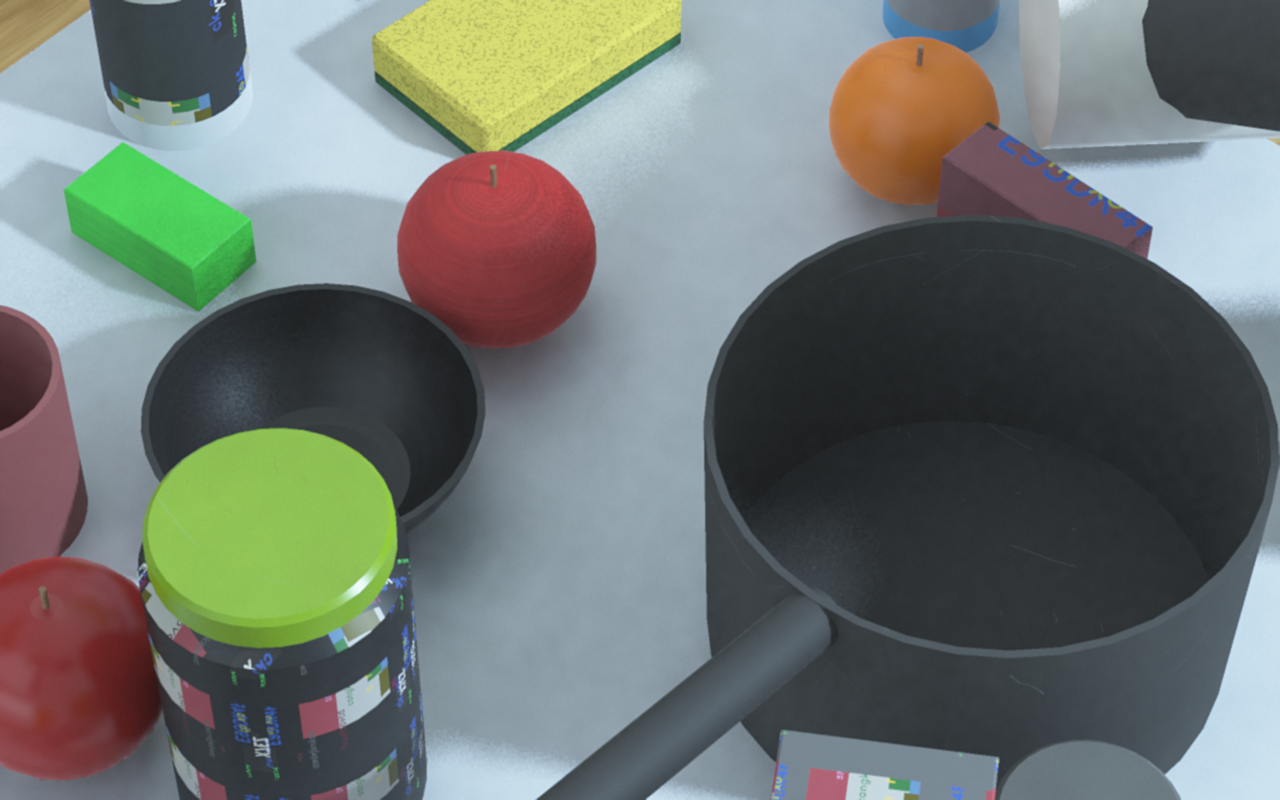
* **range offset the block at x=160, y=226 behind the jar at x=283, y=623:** 28 centimeters.
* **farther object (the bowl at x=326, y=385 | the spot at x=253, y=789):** The bowl at x=326, y=385.
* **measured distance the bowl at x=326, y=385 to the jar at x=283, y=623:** 26 centimeters.
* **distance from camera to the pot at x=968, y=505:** 128 centimeters.
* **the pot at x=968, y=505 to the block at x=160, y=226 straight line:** 34 centimeters.
